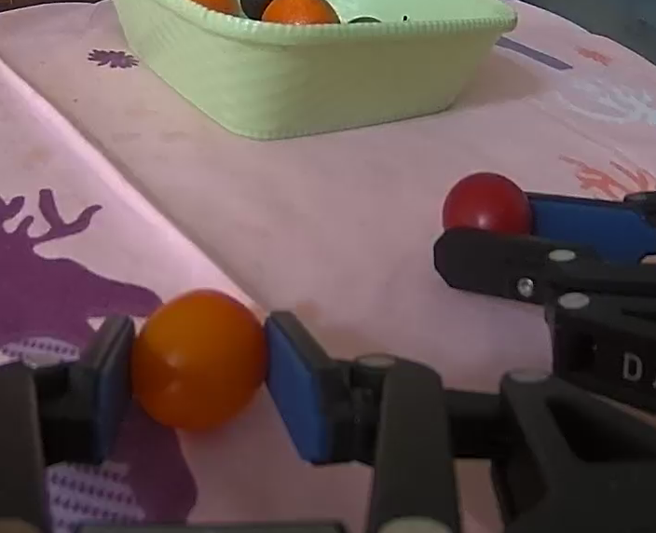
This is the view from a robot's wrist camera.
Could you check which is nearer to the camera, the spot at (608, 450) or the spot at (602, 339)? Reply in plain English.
The spot at (608, 450) sits closer.
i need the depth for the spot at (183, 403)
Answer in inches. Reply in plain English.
That's 5.6 inches.
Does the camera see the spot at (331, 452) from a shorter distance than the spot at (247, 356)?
yep
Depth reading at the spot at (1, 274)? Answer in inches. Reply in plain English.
7.3 inches or so.
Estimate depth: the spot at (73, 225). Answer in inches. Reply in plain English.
Roughly 8.2 inches.
